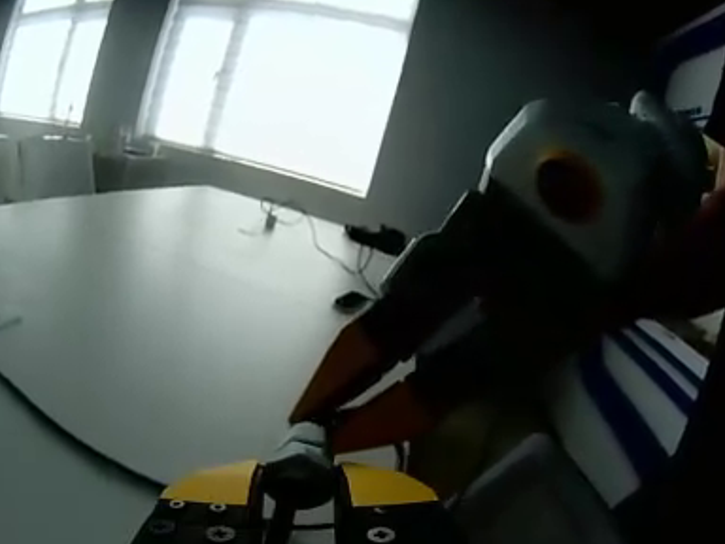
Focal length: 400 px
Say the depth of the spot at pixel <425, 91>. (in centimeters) Close to 213.7 centimeters.
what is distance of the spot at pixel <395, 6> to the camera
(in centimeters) Approximately 211.7 centimeters.
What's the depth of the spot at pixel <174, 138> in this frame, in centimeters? About 254.5 centimeters.
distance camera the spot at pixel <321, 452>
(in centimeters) 11.4 centimeters from the camera.
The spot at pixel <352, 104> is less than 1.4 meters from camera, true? No
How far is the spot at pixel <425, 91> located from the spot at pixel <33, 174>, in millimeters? It's about 2084 millimeters.
